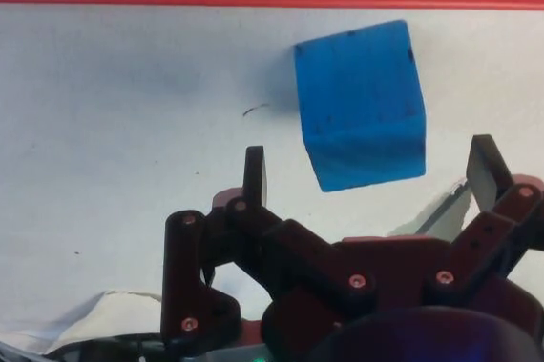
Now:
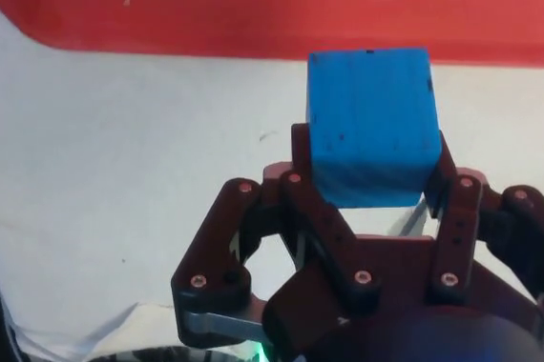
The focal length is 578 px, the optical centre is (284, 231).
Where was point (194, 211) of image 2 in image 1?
[161, 200]
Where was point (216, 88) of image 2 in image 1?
[174, 46]
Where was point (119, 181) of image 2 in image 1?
[54, 167]
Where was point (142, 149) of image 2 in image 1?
[78, 128]
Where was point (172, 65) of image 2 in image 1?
[102, 13]
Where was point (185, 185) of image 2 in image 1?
[146, 170]
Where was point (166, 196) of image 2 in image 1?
[122, 184]
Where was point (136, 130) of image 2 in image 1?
[65, 104]
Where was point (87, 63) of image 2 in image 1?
out of view
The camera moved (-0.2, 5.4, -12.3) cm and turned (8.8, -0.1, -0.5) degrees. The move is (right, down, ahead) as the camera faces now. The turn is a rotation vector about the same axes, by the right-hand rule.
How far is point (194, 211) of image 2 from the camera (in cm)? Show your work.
Match in image 1: (161, 200)
Lens distortion: small
Without the rotation = (161, 200) rotated by (-8.8, 0.1, 0.5) degrees = (162, 288)
Parallax in y = 288 − 211 = 77 px
Pixels from centre = 288 − 231 = 57 px
Depth = (focal length × move down − pixels from centre × move ahead) ÷ parallax = (578 × 5.4 − 57 × (-12.3)) ÷ 77 = (3121.2 − (-701.1)) ÷ 77 = 3822.3 ÷ 77 = 49.6 cm
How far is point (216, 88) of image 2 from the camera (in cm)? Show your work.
Match in image 1: (174, 46)
Lens distortion: small
Without the rotation = (174, 46) rotated by (-8.8, 0.1, 0.5) degrees = (180, 139)
Parallax in y = 139 − 88 = 51 px
Pixels from centre = 139 − 231 = -92 px
Depth = (focal length × move down − pixels from centre × move ahead) ÷ parallax = (578 × 5.4 − (-92) × (-12.3)) ÷ 51 = (3121.2 − 1131.6) ÷ 51 = 1989.6 ÷ 51 = 39.0 cm
